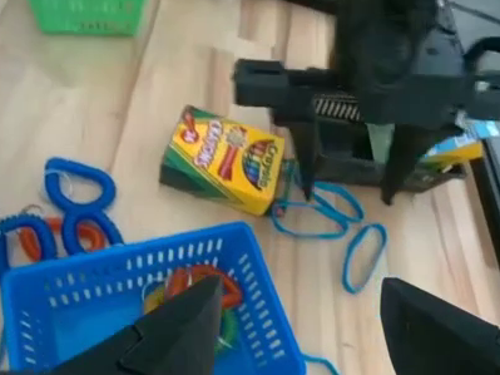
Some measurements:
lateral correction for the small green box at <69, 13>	left: 20.0 centimeters
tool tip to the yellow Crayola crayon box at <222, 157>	25.4 centimeters
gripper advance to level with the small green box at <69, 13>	32.6 centimeters
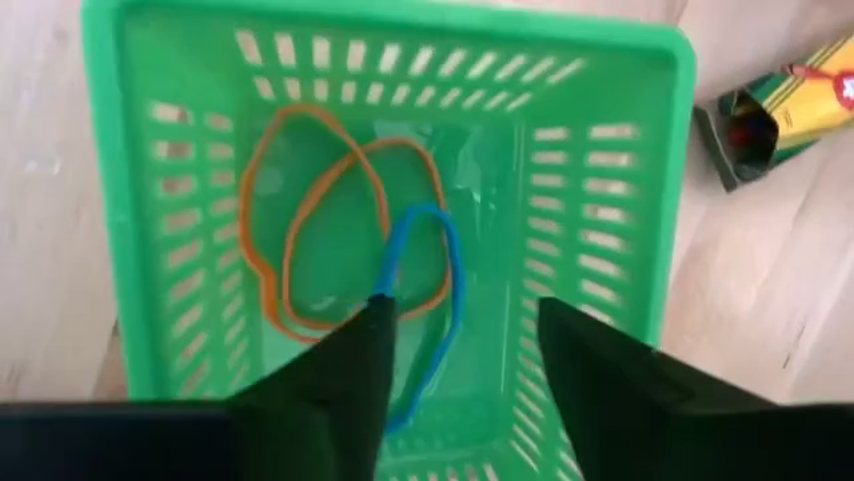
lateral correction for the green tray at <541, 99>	right: 2.0 centimeters
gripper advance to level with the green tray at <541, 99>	2.8 centimeters
